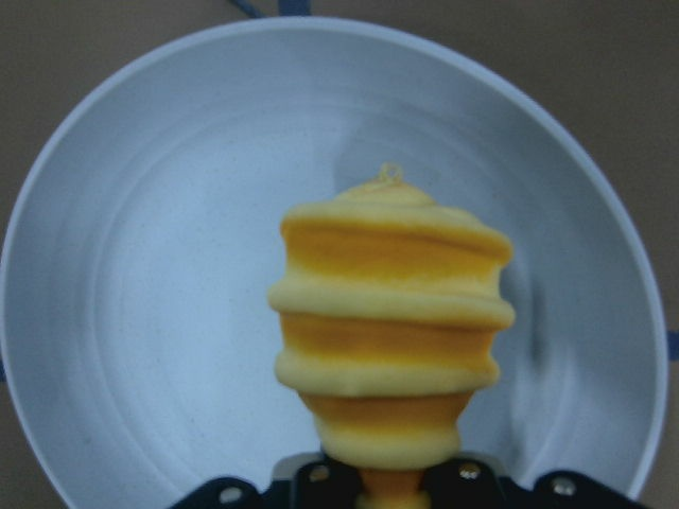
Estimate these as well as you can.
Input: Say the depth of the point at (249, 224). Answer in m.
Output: about 0.170 m
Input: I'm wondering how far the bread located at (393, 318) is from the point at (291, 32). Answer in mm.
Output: about 84 mm
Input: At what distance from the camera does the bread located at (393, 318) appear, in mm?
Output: about 107 mm
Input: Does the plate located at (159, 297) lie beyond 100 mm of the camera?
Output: yes
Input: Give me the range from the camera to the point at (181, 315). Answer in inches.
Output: about 7.2 in
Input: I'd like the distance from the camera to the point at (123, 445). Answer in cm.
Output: about 18.8 cm
